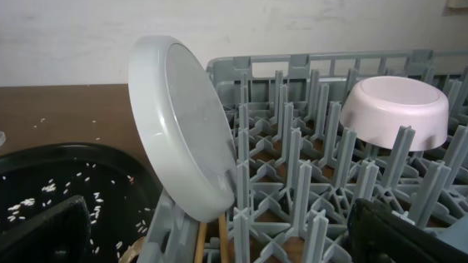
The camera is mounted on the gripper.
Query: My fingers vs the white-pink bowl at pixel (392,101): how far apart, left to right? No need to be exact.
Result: About 20 cm right.
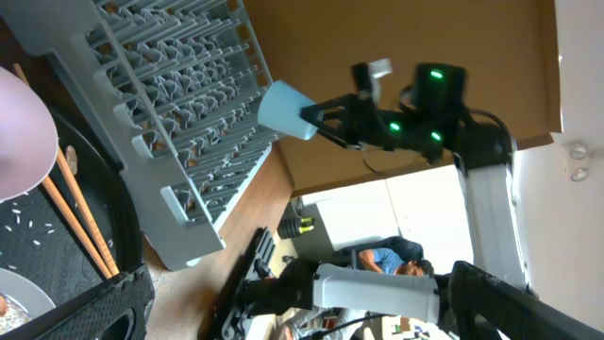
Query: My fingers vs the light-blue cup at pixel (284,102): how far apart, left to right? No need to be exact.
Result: About 3 cm left.
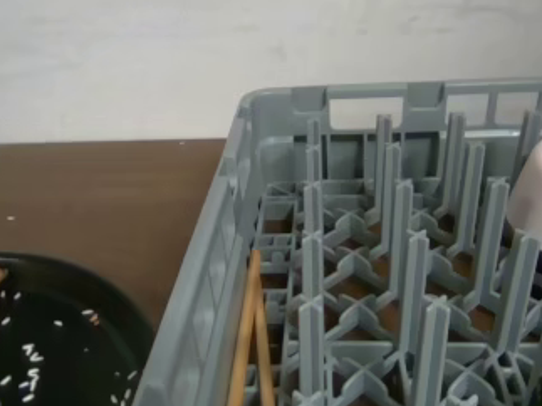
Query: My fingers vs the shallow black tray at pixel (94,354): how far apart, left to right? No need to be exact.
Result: About 10 cm left.
